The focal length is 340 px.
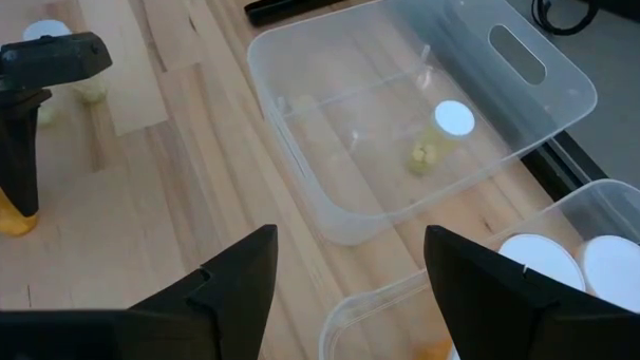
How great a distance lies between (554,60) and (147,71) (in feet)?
1.045

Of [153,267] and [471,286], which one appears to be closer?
[471,286]

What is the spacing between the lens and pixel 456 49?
0.304 m

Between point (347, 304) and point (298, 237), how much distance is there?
56mm

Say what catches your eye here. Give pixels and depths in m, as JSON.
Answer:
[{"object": "small bottle", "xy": [441, 135], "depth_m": 0.222}]

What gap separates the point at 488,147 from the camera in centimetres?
28.8

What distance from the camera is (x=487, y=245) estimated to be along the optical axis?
24.8 cm

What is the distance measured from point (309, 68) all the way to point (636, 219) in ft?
0.844

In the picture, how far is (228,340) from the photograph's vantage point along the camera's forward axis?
0.216ft

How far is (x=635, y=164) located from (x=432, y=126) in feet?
5.110

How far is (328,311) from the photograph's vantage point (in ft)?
0.726

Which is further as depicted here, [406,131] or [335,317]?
[406,131]

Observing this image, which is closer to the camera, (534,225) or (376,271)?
(376,271)

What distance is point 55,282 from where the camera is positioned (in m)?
0.217

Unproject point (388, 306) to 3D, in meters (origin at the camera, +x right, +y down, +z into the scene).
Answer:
(0.045, 0.084, 0.225)

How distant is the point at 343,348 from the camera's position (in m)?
0.212

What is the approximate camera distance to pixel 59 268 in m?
0.221

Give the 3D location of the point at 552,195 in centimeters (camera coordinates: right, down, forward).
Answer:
(18.5, 1.3, 26.7)
